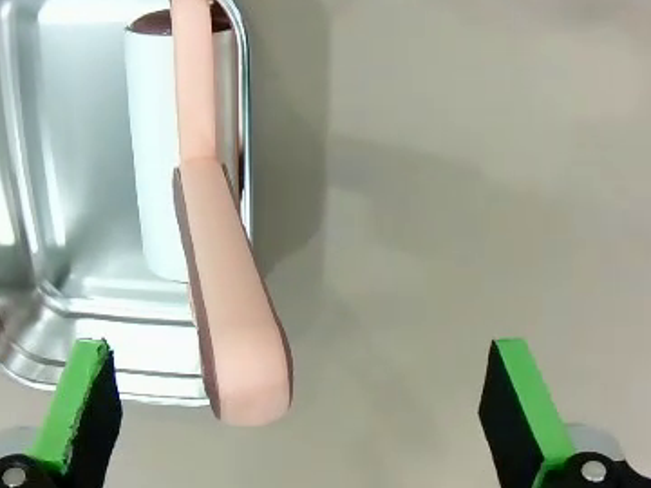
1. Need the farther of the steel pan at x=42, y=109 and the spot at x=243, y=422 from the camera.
The steel pan at x=42, y=109
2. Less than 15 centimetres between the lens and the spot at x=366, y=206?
No
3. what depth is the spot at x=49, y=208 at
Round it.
~29 centimetres
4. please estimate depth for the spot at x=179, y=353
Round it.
~30 centimetres
